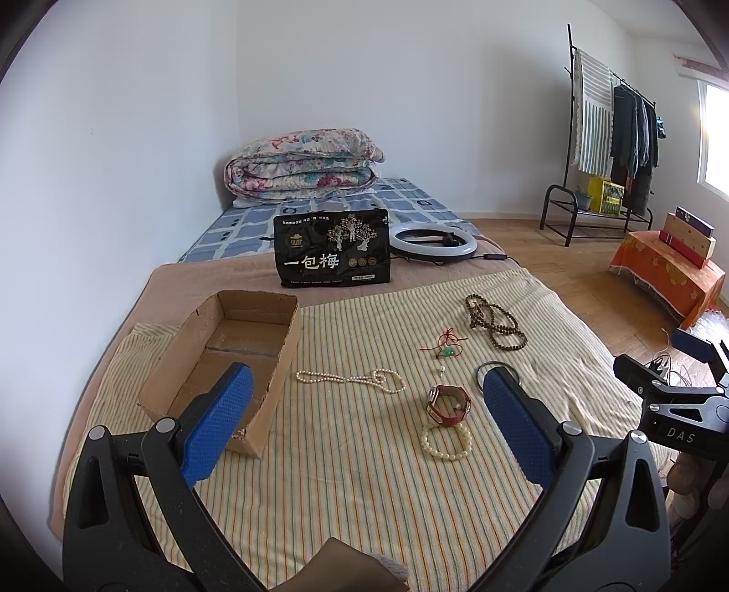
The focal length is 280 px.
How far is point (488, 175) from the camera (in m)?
1.799
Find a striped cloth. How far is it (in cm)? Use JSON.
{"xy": [365, 478], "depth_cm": 25.1}
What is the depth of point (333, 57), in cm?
125.6
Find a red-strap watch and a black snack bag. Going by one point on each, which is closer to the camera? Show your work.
Red-strap watch: at (449, 404), depth ≈ 33.1 cm
Black snack bag: at (333, 251), depth ≈ 56.2 cm
Compare the depths: 33.1 < 56.2
Answer: red-strap watch
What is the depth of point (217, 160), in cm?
109.3
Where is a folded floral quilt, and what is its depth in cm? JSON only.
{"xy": [303, 164], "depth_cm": 117.0}
